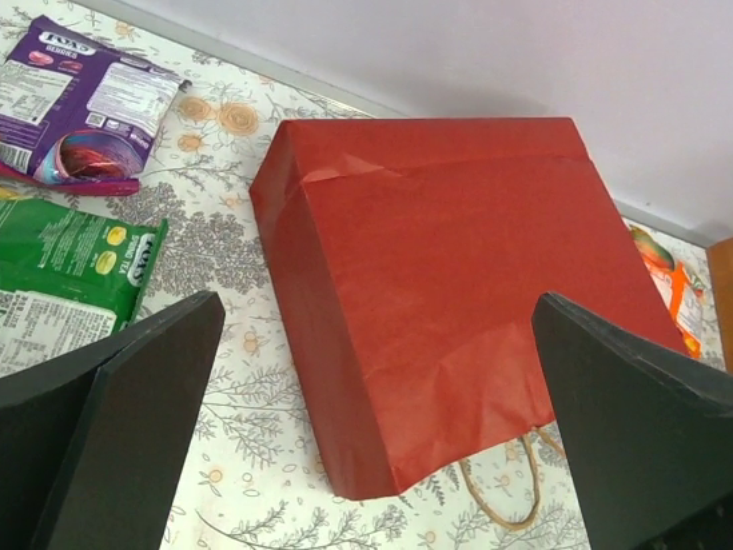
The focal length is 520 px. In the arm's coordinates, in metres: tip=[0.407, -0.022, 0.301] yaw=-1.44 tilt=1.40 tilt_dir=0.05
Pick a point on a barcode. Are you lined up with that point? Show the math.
Barcode: at (16, 156)
Spot straight below the gripper: (212, 434)
Offset right in the picture ≈ -0.174 m
Offset up in the picture ≈ 0.179 m
Picture right, in the arm's axes = (cos(yaw), sin(yaw)) = (cos(-1.44), sin(-1.44)) = (0.130, -0.991)
Picture up, in the arm's axes = (-sin(yaw), cos(yaw)) = (0.991, 0.130)
Move = offset right × picture right + offset up × picture up = -0.174 × (0.130, -0.991) + 0.179 × (0.991, 0.130) = (0.155, 0.196) m
Target = tip + move = (0.407, -0.022) + (0.155, 0.196) = (0.562, 0.174) m
Distance to move = √(0.155² + 0.196²) = 0.250 m
Lined up (within 0.02 m)? 0.250 ≥ 0.02, so no
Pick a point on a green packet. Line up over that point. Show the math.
Green packet: at (55, 275)
Spot straight below the gripper: (212, 434)
Offset right in the picture ≈ -0.124 m
Offset up in the picture ≈ 0.091 m
Picture right, in the arm's axes = (cos(yaw), sin(yaw)) = (cos(-1.44), sin(-1.44)) = (0.130, -0.991)
Picture up, in the arm's axes = (-sin(yaw), cos(yaw)) = (0.991, 0.130)
Move = offset right × picture right + offset up × picture up = -0.124 × (0.130, -0.991) + 0.091 × (0.991, 0.130) = (0.074, 0.135) m
Target = tip + move = (0.407, -0.022) + (0.074, 0.135) = (0.481, 0.113) m
Distance to move = √(0.074² + 0.135²) = 0.154 m
Lined up to begin with (within 0.02 m)? 0.154 ≥ 0.02, so no
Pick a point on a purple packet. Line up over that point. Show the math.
Purple packet: at (70, 115)
Spot straight below the gripper: (212, 434)
Offset right in the picture ≈ -0.150 m
Offset up in the picture ≈ 0.222 m
Picture right, in the arm's axes = (cos(yaw), sin(yaw)) = (cos(-1.44), sin(-1.44)) = (0.130, -0.991)
Picture up, in the arm's axes = (-sin(yaw), cos(yaw)) = (0.991, 0.130)
Move = offset right × picture right + offset up × picture up = -0.150 × (0.130, -0.991) + 0.222 × (0.991, 0.130) = (0.201, 0.178) m
Target = tip + move = (0.407, -0.022) + (0.201, 0.178) = (0.608, 0.156) m
Distance to move = √(0.201² + 0.178²) = 0.268 m
Lined up to begin with (within 0.02 m)? 0.268 ≥ 0.02, so no
